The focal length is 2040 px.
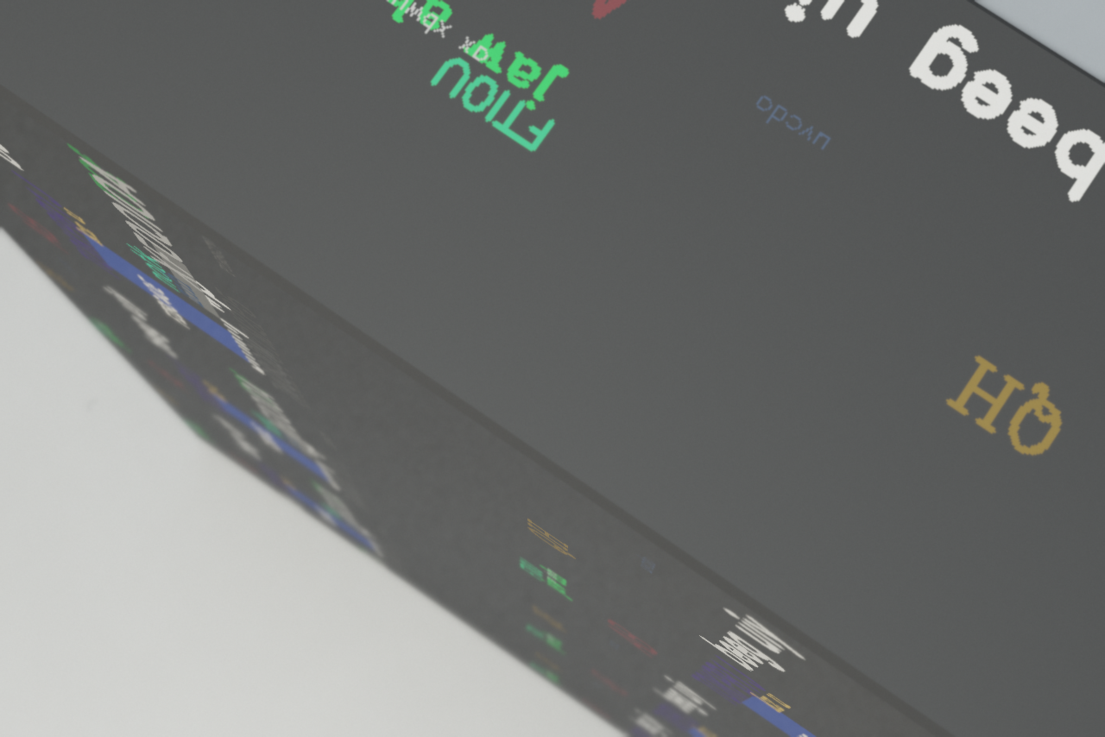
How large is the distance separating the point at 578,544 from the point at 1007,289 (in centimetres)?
5.1

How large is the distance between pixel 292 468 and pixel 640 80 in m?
0.194

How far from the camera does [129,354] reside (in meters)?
0.358

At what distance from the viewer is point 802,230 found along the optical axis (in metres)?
0.172

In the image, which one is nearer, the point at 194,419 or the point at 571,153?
the point at 571,153

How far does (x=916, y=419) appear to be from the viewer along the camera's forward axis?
168mm

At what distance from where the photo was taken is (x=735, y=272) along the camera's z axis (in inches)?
6.73

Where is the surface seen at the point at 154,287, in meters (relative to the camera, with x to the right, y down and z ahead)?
(-0.046, -0.009, 0.234)

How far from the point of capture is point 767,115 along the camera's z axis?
0.174 m

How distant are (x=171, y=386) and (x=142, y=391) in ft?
0.339

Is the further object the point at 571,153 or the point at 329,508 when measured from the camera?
the point at 329,508

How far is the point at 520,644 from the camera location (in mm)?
391

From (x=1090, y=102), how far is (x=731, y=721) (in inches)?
4.47

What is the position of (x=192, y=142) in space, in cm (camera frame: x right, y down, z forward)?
(-3.1, -1.9, 17.3)

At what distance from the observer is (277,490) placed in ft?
1.472

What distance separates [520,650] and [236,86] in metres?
0.248

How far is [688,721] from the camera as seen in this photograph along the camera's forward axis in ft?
1.001

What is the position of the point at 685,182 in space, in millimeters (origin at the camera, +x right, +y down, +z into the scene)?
(11, -16, 173)

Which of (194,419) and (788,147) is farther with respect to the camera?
(194,419)

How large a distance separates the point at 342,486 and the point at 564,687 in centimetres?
12.3

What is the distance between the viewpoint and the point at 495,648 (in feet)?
1.483
